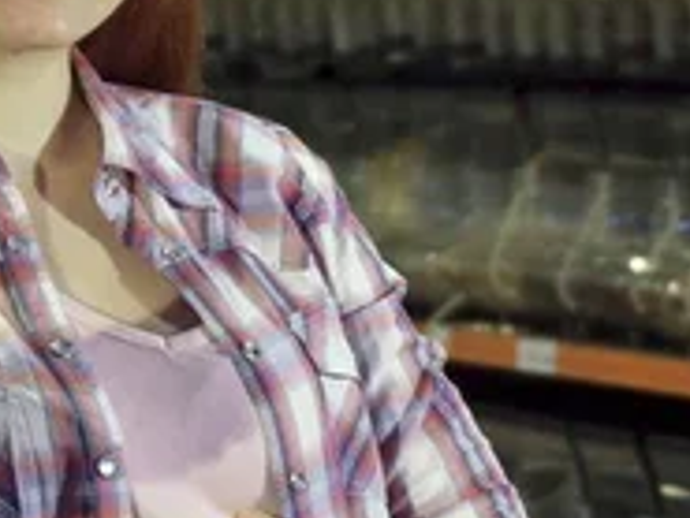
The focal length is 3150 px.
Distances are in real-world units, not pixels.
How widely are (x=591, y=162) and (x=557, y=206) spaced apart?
0.10 metres

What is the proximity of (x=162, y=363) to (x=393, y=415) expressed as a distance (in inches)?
6.5

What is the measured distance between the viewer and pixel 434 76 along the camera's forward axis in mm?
6052

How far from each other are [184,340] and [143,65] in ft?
0.84

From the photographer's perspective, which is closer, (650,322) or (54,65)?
(54,65)

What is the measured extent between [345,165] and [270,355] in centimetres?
434

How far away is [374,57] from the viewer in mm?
6025

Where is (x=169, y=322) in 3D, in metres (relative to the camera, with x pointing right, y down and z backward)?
(-0.10, 0.04, -1.82)

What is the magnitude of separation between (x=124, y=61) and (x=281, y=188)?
0.50 feet

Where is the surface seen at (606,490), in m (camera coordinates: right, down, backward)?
(0.47, 0.42, -5.65)

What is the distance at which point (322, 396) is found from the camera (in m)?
1.82

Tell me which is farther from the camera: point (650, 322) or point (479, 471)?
point (650, 322)

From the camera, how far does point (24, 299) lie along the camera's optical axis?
1.74 meters

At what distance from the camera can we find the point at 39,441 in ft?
5.55

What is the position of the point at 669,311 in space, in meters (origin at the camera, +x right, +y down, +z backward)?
(0.54, 0.09, -5.26)

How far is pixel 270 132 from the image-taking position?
6.35ft

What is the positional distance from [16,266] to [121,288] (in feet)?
0.28

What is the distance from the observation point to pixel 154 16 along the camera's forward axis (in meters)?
1.98

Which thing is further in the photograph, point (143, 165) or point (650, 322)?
point (650, 322)

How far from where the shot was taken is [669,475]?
5.54m

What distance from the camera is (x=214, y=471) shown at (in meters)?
1.78
